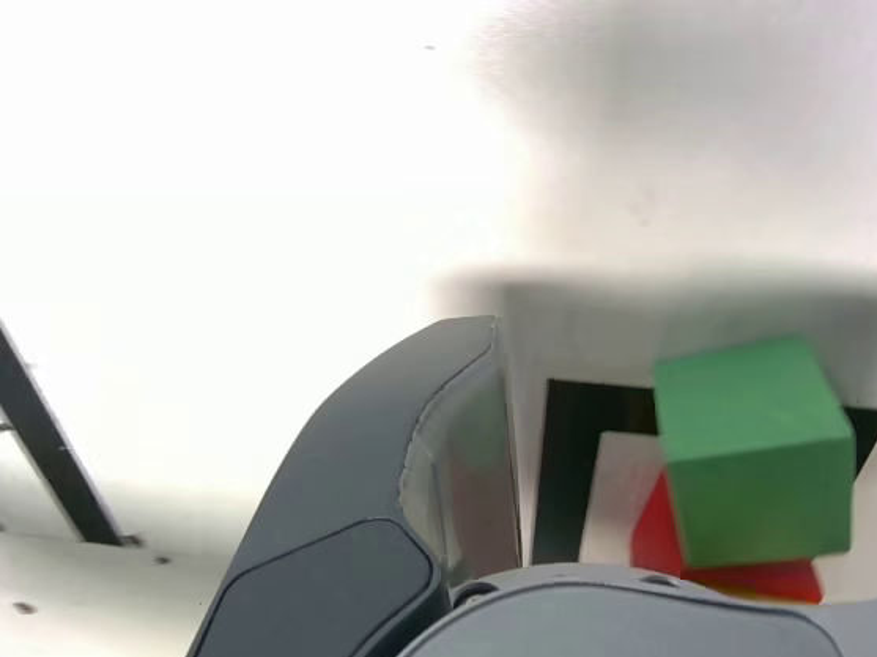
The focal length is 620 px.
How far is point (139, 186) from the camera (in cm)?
15.6
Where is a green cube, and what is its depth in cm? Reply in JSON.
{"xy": [758, 437], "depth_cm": 13.8}
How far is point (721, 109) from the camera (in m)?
0.130
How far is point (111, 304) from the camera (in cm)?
18.0
